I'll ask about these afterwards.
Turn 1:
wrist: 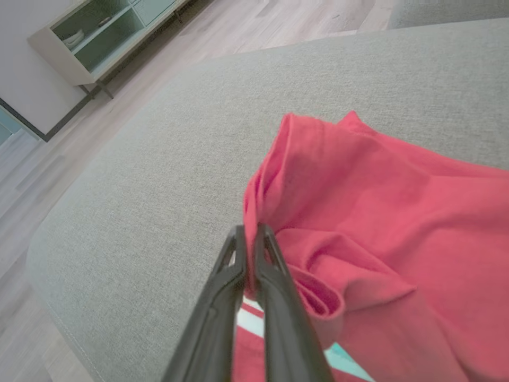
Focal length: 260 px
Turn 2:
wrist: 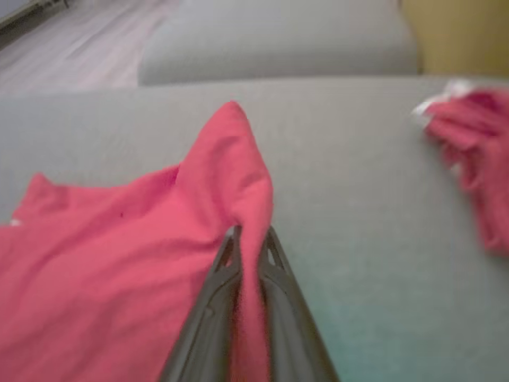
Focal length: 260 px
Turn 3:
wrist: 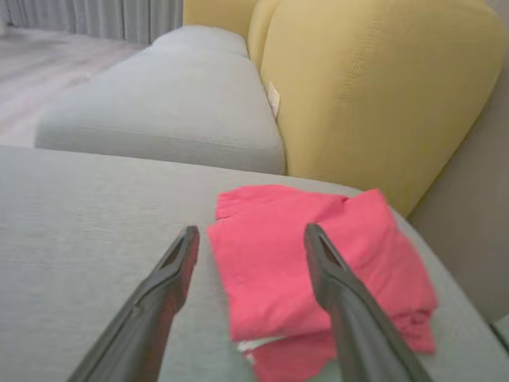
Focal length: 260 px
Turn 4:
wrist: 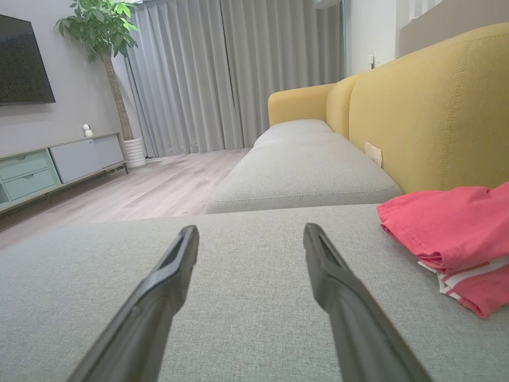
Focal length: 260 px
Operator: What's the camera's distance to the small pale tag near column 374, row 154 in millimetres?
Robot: 1010 mm
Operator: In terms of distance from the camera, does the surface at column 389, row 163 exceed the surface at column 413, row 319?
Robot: yes
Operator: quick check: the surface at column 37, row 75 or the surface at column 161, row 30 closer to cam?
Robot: the surface at column 37, row 75
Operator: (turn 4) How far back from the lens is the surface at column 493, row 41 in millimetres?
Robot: 503 mm
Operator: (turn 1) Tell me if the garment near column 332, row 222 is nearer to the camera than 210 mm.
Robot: yes
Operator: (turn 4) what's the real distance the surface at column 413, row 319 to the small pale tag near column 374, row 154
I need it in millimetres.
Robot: 881 mm
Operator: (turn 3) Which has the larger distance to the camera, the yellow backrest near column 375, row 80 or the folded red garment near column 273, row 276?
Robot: the yellow backrest
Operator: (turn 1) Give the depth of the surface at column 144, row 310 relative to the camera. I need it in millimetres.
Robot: 217 mm
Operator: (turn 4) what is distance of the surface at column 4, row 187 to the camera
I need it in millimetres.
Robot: 1732 mm
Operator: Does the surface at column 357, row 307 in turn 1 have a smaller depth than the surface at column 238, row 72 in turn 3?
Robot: yes
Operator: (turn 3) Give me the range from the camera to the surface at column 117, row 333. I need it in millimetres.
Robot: 59 mm
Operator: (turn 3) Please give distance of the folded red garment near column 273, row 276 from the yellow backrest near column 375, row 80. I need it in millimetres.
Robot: 408 mm
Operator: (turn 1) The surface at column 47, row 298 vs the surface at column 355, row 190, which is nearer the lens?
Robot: the surface at column 355, row 190
